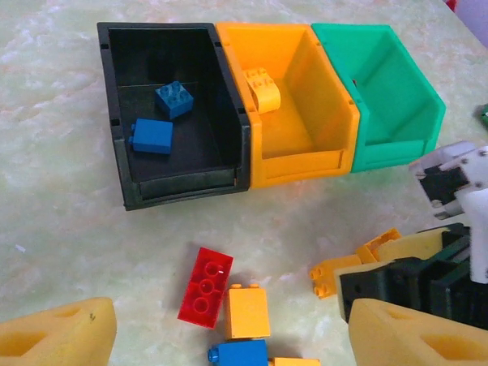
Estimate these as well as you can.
Q: Reading this image like a line of Arabic text, which would you reach first, the yellow brick at (247, 320) or the small blue brick at (151, 137)?
(A) the yellow brick (B) the small blue brick
A: A
Q: If a reach ended at the small blue brick at (151, 137) instead of the yellow brick at (247, 320), which way must the arm go to fix it, right or left?
(A) left (B) right
A: B
Q: With a gradient filter shading the upper part of the frame, which of the small blue brick at (151, 137) or the yellow brick at (247, 320) receives heavier shading?
(A) the yellow brick (B) the small blue brick
A: B
Q: Which is safer from a crop that removes the bottom part of the photo, the small blue brick at (151, 137) or the yellow brick at (247, 320)?
(A) the small blue brick (B) the yellow brick
A: A
